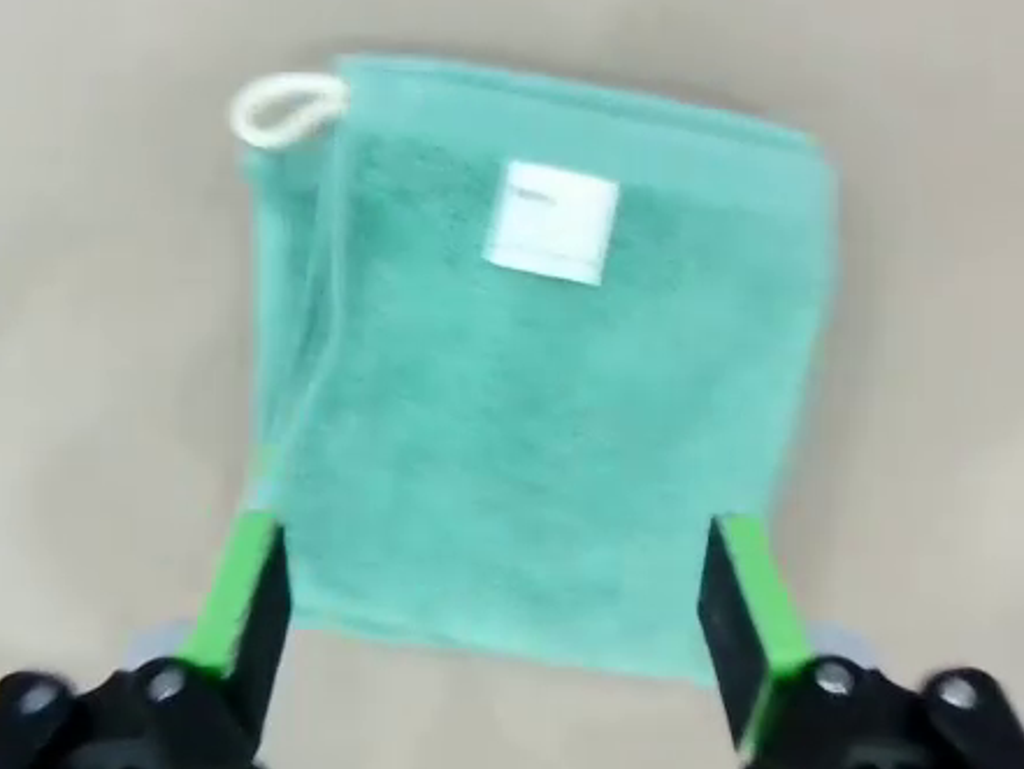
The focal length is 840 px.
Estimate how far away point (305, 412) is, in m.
0.25
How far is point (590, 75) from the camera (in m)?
0.25
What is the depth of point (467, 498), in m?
0.26
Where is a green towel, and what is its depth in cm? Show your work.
Location: (505, 451)
Opposite edges: (258, 326), (800, 410)
Apparent size = sqrt((800 - 258)^2 + (410 - 326)^2) = 548 px
Real size: about 17.5 cm
Distance = focal length * real size / apparent size = 840 * 17.5 / 548 = 26.8 cm
